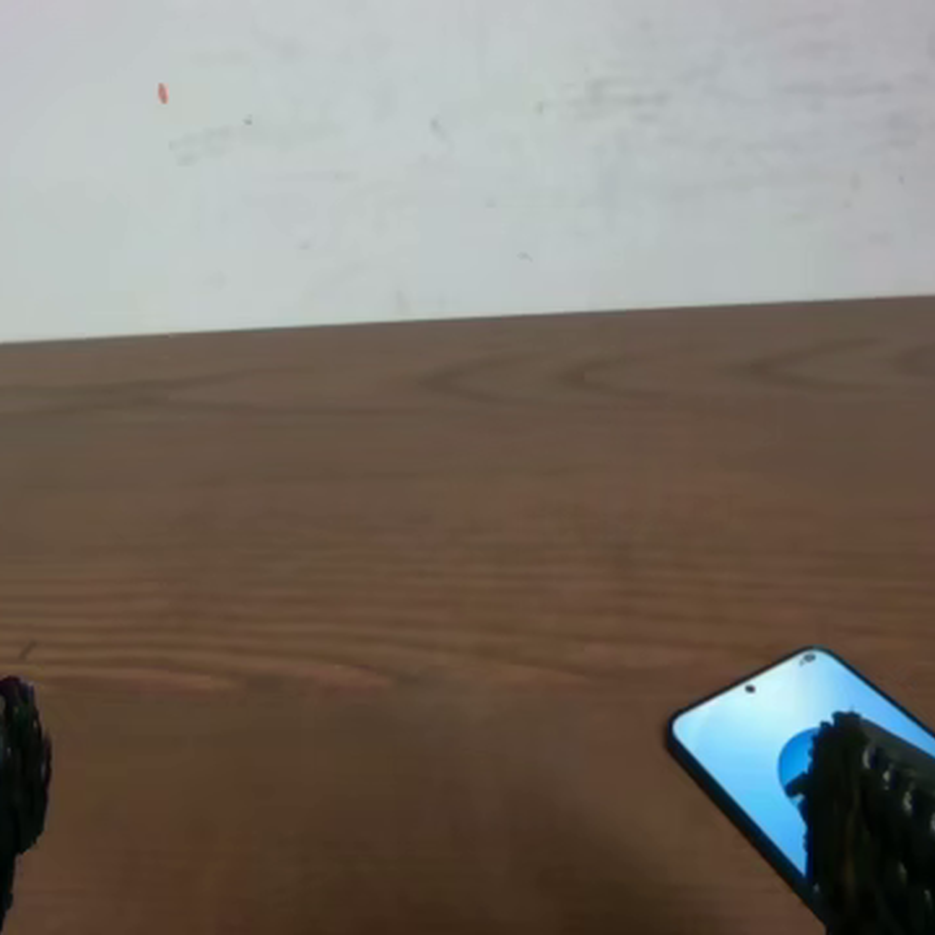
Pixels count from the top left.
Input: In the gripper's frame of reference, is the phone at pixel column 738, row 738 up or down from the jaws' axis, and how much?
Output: Move the gripper 13.1 cm down.
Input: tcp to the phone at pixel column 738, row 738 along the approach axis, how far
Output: 14.0 cm ahead.
